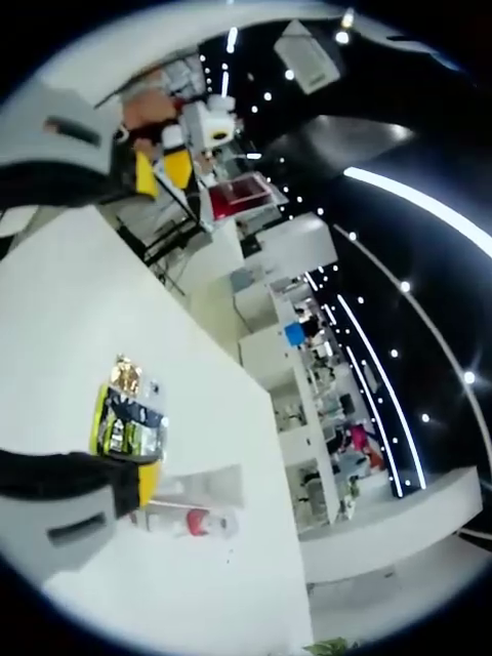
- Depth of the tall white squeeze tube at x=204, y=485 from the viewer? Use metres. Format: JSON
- {"value_m": 0.211}
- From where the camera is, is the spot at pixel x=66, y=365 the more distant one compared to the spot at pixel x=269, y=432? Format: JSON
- {"value": false}
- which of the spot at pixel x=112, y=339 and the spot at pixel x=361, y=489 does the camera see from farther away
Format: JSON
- {"value": "spot at pixel x=361, y=489"}
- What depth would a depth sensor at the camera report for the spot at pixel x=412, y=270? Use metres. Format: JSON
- {"value_m": 2.281}
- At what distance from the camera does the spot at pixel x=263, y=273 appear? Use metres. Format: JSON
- {"value_m": 4.385}
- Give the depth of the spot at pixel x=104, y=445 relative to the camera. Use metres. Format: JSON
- {"value_m": 0.231}
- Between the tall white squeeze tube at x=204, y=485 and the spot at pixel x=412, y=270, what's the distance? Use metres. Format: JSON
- {"value_m": 3.302}
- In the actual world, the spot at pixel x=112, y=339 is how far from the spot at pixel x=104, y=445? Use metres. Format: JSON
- {"value_m": 0.193}
